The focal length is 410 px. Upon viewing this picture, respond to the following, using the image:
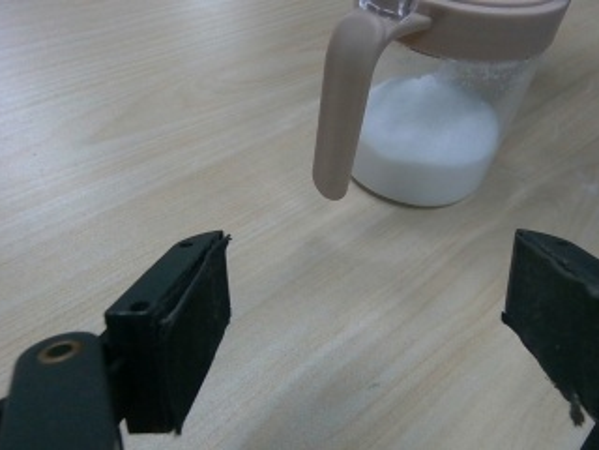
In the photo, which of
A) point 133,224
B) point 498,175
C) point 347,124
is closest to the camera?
point 347,124

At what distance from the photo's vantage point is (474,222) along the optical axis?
0.620 feet

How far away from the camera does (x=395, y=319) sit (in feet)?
0.507

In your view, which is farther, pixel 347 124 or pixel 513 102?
pixel 513 102

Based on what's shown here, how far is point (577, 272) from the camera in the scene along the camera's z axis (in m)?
0.070

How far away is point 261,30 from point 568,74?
236 millimetres

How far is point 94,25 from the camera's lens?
30.8 cm

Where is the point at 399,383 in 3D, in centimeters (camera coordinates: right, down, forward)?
(3.5, 5.5, 13.8)

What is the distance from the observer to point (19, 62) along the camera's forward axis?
269 mm

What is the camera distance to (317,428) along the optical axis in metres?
0.129

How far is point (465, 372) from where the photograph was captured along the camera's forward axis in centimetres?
14.1

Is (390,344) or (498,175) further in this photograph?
(498,175)

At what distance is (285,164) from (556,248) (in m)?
0.151

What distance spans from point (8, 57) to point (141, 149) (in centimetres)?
13.3

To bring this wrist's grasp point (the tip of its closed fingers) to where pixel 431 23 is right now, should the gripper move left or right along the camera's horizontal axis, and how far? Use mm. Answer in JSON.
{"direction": "right", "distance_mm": 23}

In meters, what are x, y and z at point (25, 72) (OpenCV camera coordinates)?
(-0.166, -0.093, 0.263)

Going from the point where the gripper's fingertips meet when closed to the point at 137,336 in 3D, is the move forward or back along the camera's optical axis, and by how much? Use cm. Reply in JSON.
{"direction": "back", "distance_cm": 4.5}

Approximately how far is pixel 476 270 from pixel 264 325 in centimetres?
9.3

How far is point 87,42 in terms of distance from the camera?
29.1 centimetres

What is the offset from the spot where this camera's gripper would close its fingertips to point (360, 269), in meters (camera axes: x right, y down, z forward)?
(0.006, 0.011, 0.058)

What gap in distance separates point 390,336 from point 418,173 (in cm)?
7.4

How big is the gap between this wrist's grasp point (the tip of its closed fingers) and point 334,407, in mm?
57

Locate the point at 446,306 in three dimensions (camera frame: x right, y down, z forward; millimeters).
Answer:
(59, 33, 159)

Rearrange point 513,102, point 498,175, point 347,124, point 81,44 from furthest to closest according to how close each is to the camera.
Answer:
point 81,44, point 498,175, point 513,102, point 347,124

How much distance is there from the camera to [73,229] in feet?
0.595

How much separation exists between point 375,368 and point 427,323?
2.9 cm

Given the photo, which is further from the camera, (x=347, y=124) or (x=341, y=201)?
(x=341, y=201)
